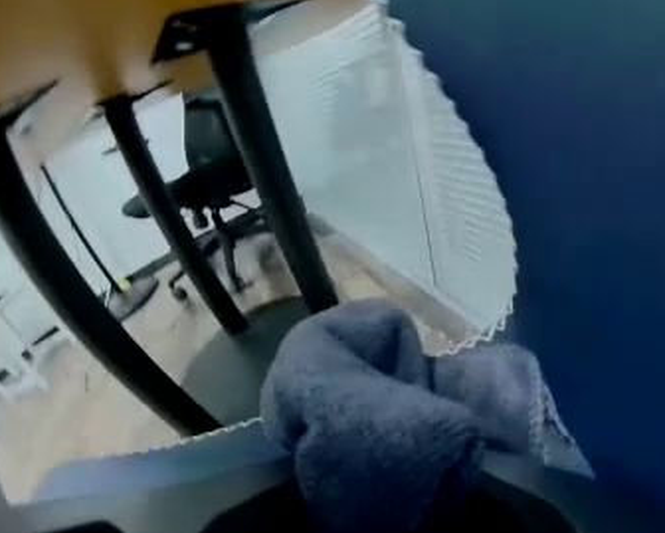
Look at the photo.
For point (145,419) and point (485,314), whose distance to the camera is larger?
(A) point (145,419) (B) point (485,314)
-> (A) point (145,419)
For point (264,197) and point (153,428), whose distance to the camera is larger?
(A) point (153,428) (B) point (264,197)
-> (A) point (153,428)
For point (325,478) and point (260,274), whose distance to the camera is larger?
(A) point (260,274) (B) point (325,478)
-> (A) point (260,274)
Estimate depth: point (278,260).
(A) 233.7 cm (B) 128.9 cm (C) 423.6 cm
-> (B) 128.9 cm
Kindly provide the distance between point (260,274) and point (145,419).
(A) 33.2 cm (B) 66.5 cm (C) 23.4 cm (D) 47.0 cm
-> (B) 66.5 cm
